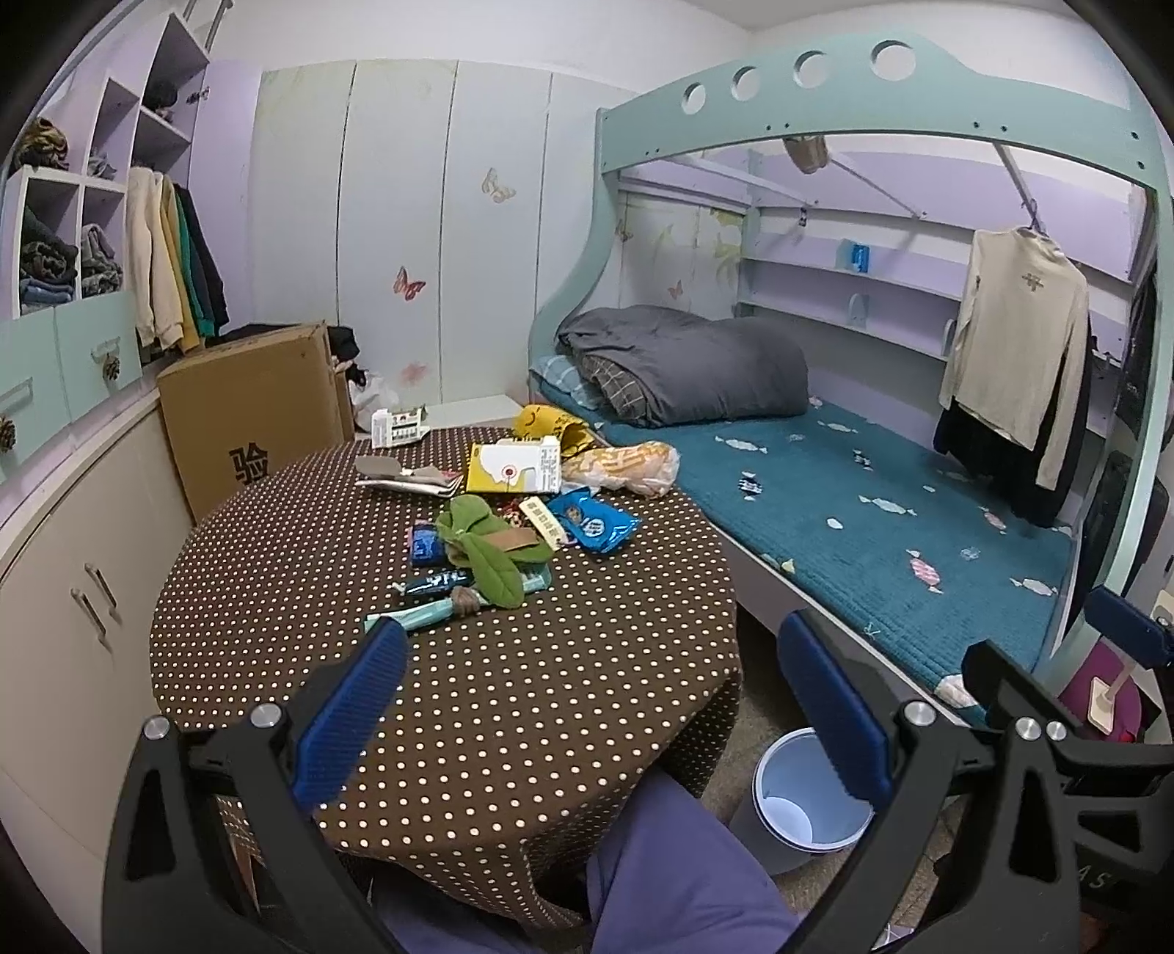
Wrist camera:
(1) From this photo, how wide is the blue snack wrapper, in centimetres?
Solution: about 4.6 cm
(2) Determine whether the cardboard box or the brown polka-dot cloth is closer to the camera.
Solution: the brown polka-dot cloth
(3) Give the depth of the crumpled plastic bag relative to the camera. (in centimetres)
Solution: about 47.3 cm
